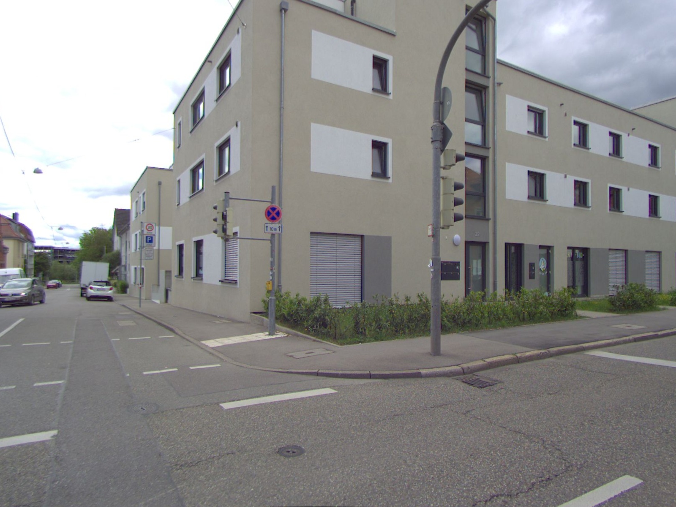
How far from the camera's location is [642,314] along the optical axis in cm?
1218

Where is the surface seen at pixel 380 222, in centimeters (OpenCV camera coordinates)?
(146, -105, 1463)

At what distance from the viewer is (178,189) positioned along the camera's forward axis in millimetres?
20312

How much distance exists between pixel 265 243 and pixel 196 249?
7.08 m

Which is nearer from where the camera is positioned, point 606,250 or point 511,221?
point 511,221

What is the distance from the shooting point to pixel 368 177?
14377 millimetres

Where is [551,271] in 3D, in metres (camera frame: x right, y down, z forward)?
(10.05, 0.82, 20.13)

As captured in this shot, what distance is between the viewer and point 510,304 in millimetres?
11088

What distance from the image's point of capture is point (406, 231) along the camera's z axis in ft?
50.0

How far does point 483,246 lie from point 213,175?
11202mm

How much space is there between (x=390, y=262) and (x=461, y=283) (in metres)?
3.69

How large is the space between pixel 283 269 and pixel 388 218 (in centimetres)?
443

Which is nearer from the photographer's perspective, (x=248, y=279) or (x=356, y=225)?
(x=248, y=279)

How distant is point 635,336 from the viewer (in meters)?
9.64

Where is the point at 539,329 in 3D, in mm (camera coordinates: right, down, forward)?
(4486, 1637, 9506)

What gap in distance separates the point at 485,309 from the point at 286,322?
16.6 feet

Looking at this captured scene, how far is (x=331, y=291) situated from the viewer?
13.6 meters

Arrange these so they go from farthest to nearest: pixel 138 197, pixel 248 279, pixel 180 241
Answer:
pixel 138 197 > pixel 180 241 > pixel 248 279

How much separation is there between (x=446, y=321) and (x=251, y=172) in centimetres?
674

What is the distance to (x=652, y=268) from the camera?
25.9 metres

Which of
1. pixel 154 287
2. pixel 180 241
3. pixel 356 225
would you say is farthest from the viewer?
pixel 154 287

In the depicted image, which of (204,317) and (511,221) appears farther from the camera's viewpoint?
(511,221)

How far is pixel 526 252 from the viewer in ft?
62.4
